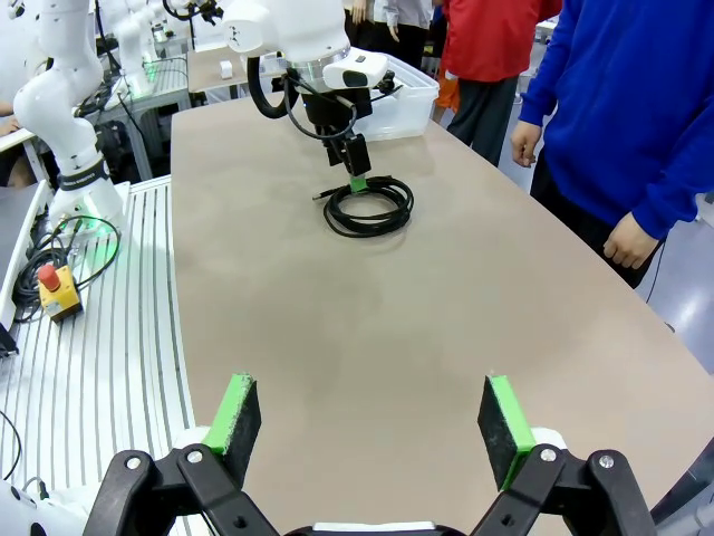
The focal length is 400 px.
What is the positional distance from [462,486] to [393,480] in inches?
2.48

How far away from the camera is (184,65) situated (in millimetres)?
2099

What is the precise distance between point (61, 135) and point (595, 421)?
3.397ft

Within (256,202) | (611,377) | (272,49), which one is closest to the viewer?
(611,377)

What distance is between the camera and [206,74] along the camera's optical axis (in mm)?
1815

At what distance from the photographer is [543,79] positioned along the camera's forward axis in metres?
0.822

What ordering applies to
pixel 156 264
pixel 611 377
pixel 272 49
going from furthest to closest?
1. pixel 156 264
2. pixel 272 49
3. pixel 611 377

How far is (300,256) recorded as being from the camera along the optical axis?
1.776ft

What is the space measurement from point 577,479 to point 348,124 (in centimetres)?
52.2

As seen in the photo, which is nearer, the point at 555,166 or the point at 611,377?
the point at 611,377

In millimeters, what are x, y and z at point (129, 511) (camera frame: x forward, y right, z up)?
(73, -55, -56)

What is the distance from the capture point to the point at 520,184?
2413mm

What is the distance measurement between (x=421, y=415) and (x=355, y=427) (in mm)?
65

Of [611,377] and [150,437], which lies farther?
[150,437]

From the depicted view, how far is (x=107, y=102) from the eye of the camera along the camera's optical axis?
1593 millimetres

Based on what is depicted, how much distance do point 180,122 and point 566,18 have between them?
965mm

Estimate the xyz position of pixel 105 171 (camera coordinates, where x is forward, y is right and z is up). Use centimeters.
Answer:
(79.9, -59.9, 24.7)

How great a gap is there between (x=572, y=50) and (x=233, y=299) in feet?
2.688

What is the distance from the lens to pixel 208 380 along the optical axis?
0.399 m

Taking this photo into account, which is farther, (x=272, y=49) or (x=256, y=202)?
(x=256, y=202)

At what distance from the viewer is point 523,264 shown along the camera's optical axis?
0.536 metres

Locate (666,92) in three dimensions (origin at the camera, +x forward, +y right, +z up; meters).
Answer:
(0.507, 0.541, 0.325)

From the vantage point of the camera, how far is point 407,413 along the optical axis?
1.235 feet
